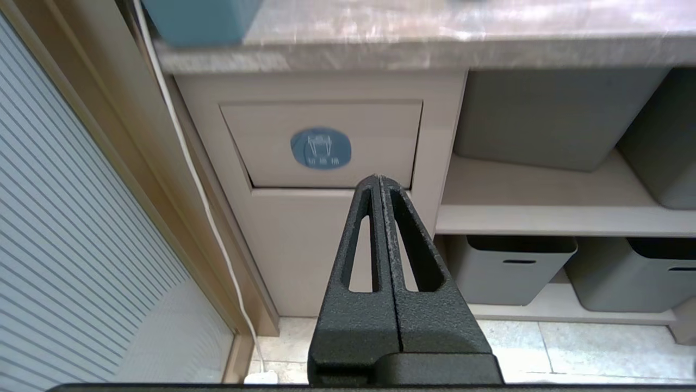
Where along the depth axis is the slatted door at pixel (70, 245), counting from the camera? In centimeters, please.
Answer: 43.6 centimetres.
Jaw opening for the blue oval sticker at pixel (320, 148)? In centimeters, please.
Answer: 10.2 centimetres.
